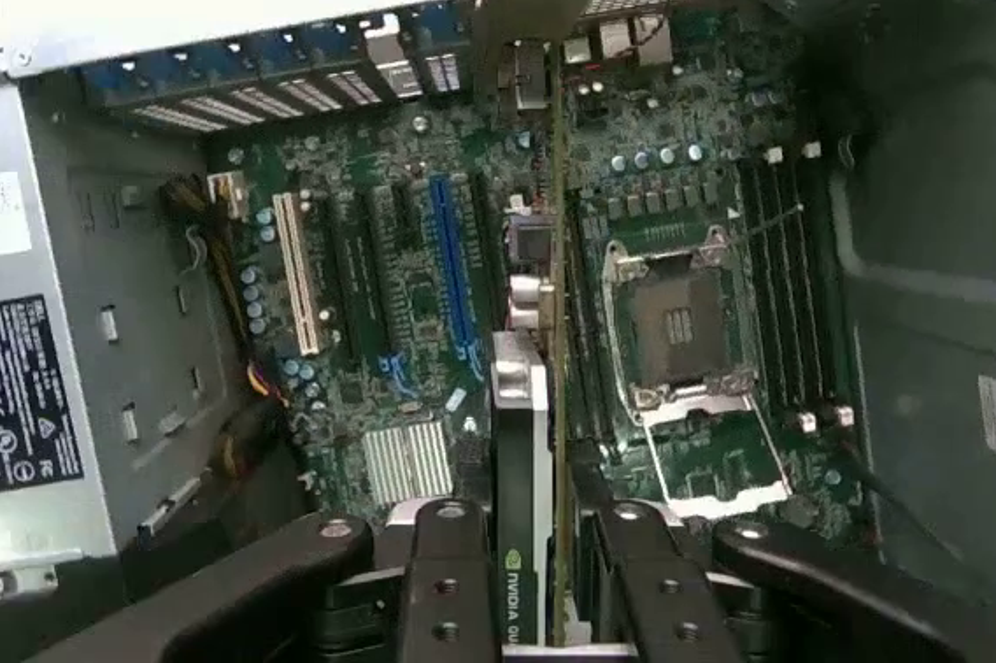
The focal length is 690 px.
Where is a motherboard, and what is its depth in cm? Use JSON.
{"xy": [388, 220], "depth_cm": 37.4}
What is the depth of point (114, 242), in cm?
27.1
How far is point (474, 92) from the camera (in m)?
0.370
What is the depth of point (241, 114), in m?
0.333
